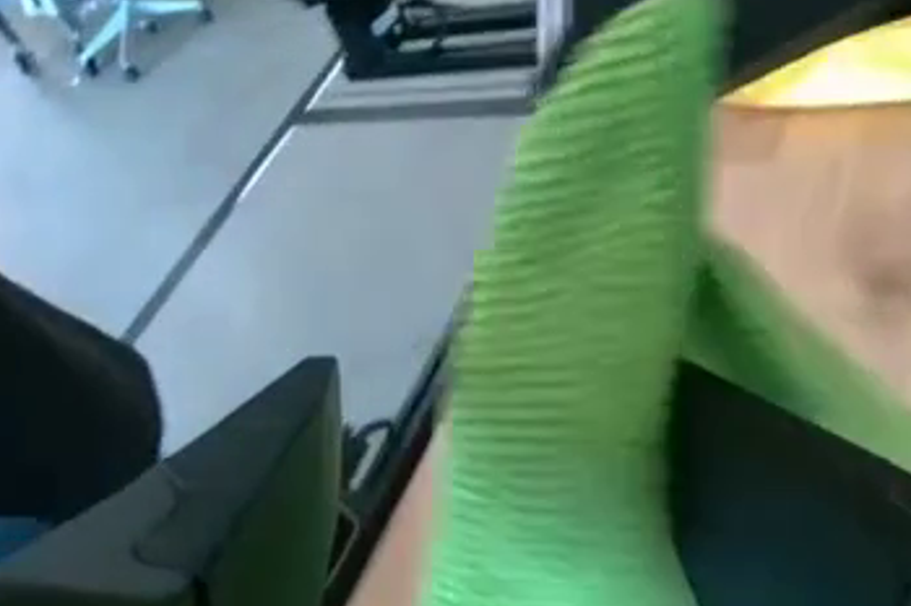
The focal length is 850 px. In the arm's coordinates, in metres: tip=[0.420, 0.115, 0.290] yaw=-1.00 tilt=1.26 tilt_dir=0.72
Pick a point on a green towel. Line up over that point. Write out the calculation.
Green towel: pixel (644, 131)
Going straight down, the gripper lands at: (507, 399)
Offset right in the image ≈ 0.028 m
Offset up in the image ≈ 0.008 m
Image right, in the arm's axes = (cos(yaw), sin(yaw)) = (cos(-1.00), sin(-1.00)) = (0.540, -0.841)
Image up, in the arm's axes = (-sin(yaw), cos(yaw)) = (0.841, 0.540)
Move = offset right × image right + offset up × image up = 0.028 × (0.540, -0.841) + 0.008 × (0.841, 0.540) = (0.022, -0.019) m
Goal = tip + move = (0.420, 0.115) + (0.022, -0.019) = (0.442, 0.096) m
Distance to move = √(0.022² + (-0.019)²) = 0.029 m
Lined up to begin with (within 0.02 m)? 0.029 ≥ 0.02, so no
